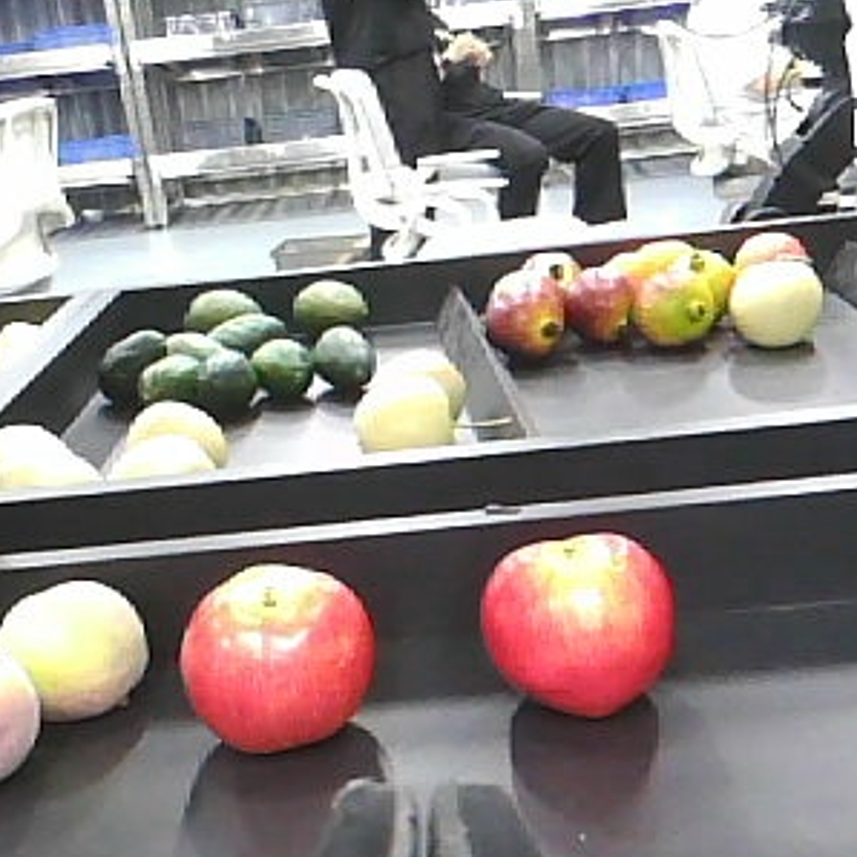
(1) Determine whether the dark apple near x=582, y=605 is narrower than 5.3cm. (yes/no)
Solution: no
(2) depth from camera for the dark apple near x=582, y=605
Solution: 68.9cm
